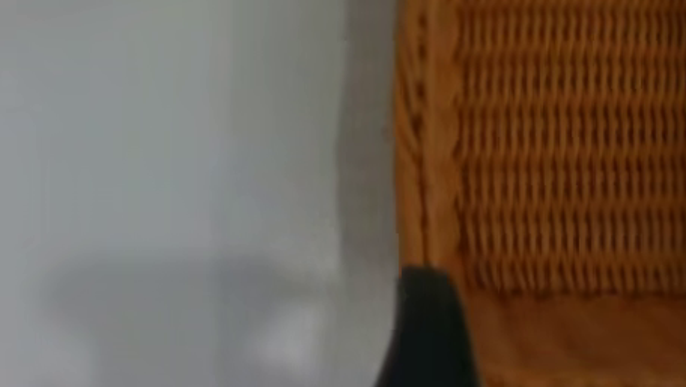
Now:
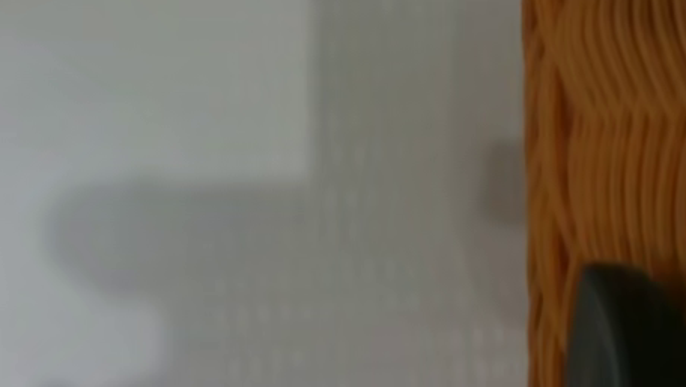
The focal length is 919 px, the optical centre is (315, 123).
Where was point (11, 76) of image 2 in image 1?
out of view
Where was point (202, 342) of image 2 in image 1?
[87, 56]
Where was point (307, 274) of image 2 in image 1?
[161, 17]
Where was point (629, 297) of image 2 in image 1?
on the gripper
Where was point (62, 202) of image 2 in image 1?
out of view
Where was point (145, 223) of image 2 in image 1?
out of view
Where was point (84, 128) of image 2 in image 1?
out of view
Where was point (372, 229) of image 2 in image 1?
out of view
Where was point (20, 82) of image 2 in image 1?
out of view
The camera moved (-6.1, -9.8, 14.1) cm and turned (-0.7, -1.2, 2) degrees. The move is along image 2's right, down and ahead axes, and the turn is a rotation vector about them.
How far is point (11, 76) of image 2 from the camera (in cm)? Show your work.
Same point in image 1: out of view, so can't triangulate
Depth: about 29.1 cm
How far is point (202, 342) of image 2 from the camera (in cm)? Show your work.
Same point in image 1: (87, 56)
Lens distortion: small
With the camera's turn undone = (87, 56) rotated by (0.7, 1.2, -2) degrees = (105, 53)
Shift in y = 53 - 342 = -289 px
Pixels from centre = 53 - 123 = -70 px
Depth = (focal length * move down - pixels from centre * move ahead) / shift = (919 * (-9.8) - (-70) * 14.1) / (-289) = (-9006.2 - (-987)) / (-289) = -8019.2 / (-289) = 27.7 cm
